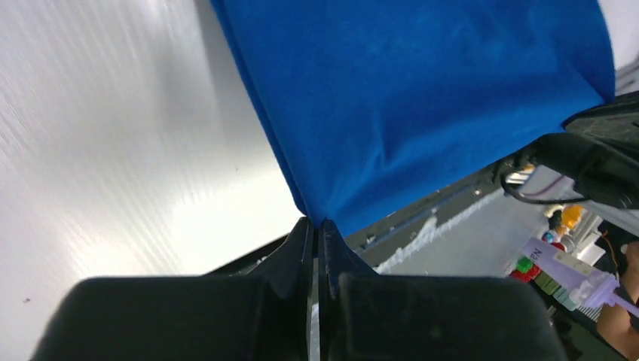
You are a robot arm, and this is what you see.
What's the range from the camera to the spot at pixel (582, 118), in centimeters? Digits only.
21.2
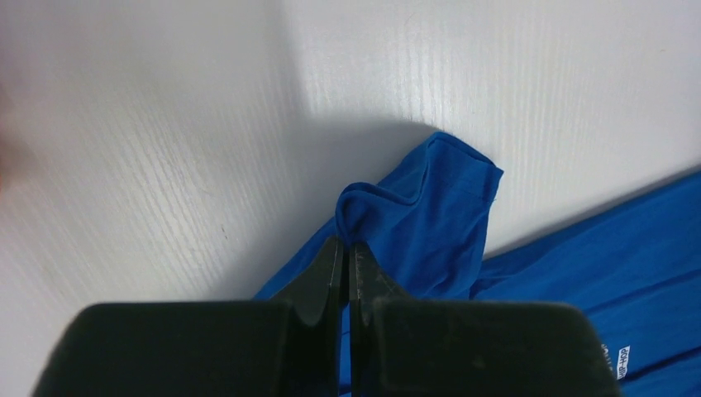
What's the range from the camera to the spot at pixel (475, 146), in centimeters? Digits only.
20.2
